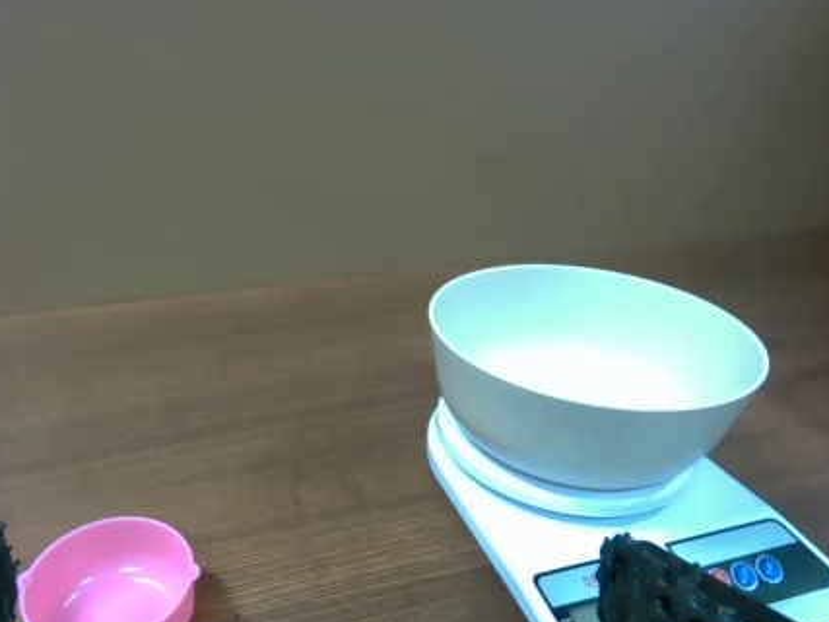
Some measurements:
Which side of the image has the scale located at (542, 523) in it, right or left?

Right

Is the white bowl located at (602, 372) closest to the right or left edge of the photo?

Right

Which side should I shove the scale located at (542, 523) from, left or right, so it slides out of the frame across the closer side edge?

Left

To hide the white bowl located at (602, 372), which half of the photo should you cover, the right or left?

Right

